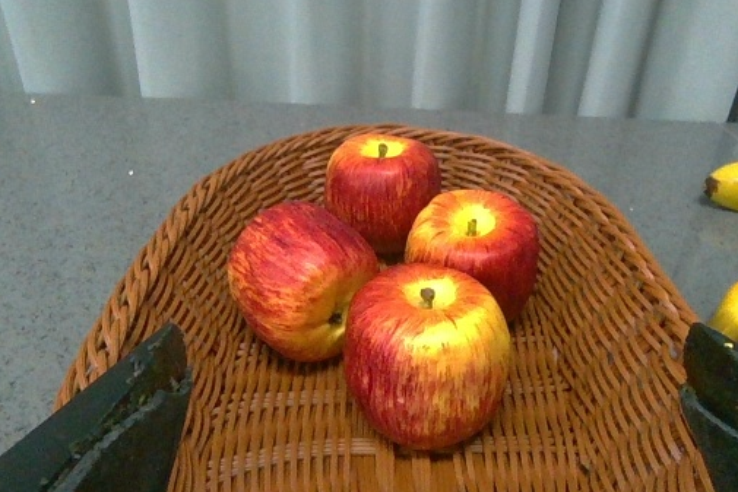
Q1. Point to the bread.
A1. not in view

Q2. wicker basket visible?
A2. yes

